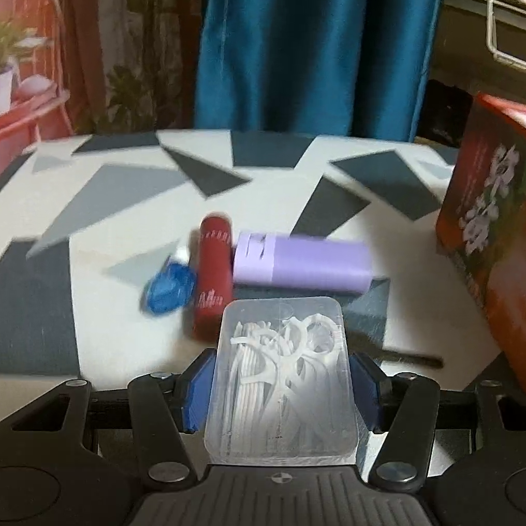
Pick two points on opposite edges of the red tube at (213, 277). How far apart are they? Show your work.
Actual span ≈ 2.1 cm
Edge pixels: (197, 276), (232, 279)
Apparent span = √((232 - 197)² + (279 - 276)²) = 35 px
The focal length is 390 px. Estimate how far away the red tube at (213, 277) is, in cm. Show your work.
Depth = focal length · actual span / apparent span = 390 · 2.1 / 35 = 23.4 cm
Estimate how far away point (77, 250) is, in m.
0.254
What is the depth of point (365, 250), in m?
0.246
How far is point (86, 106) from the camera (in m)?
0.776
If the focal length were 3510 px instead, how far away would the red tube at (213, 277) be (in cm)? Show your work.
Depth = focal length · actual span / apparent span = 3510 · 2.1 / 35 = 210.6 cm
